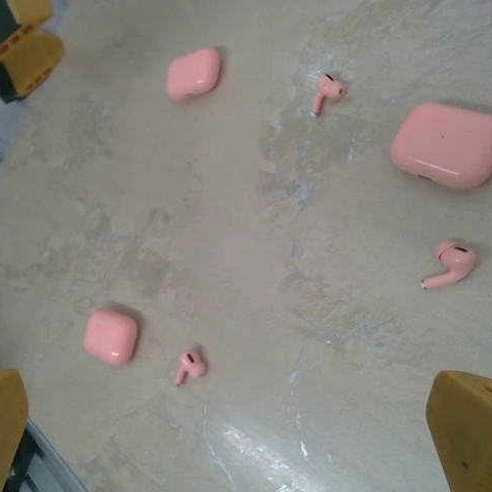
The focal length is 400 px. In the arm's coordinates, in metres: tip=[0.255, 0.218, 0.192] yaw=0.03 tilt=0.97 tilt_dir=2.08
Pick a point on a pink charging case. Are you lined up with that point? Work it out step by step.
Pink charging case: at (449, 146)
Where the gripper would land if it went straight down: (400, 391)
Gap right in the image ≈ 0.052 m
Gap up in the image ≈ 0.132 m
Image right, in the arm's axes = (cos(yaw), sin(yaw)) = (cos(0.03), sin(0.03)) = (1.000, 0.030)
Image up, in the arm's axes = (-sin(yaw), cos(yaw)) = (-0.030, 1.000)
Move = gap right × image right + gap up × image up = 0.052 × (1.000, 0.030) + 0.132 × (-0.030, 1.000) = (0.048, 0.134) m
Target = tip + move = (0.255, 0.218) + (0.048, 0.134) = (0.303, 0.352) m
Distance to move = √(0.048² + 0.134²) = 0.142 m
Lined up (within 0.02 m)? 0.142 ≥ 0.02, so no
